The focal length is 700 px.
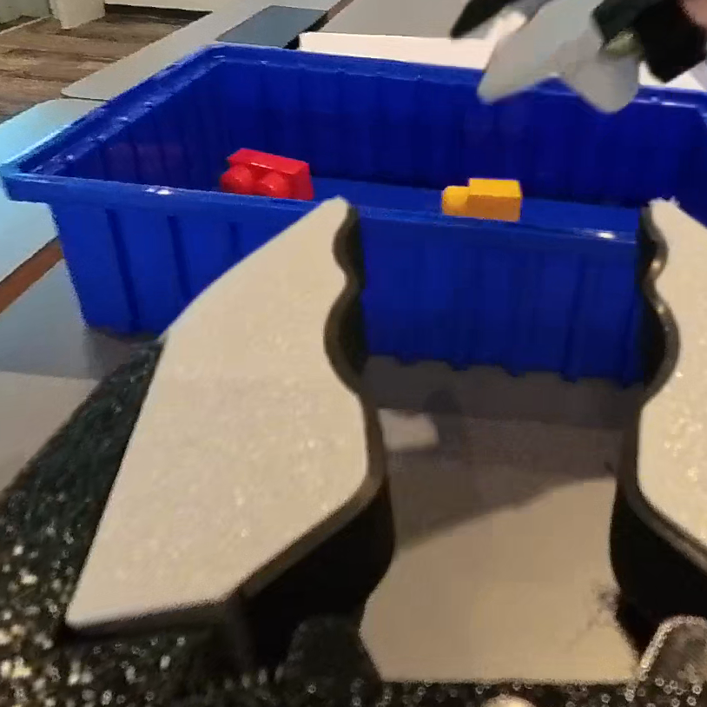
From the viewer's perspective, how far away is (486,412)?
376 mm

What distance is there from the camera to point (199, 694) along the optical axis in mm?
67

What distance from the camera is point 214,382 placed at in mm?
92

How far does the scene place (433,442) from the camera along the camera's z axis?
0.36 meters

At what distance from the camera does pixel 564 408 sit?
37.4 cm

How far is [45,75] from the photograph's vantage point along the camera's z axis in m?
3.21

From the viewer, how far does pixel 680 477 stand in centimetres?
7.1
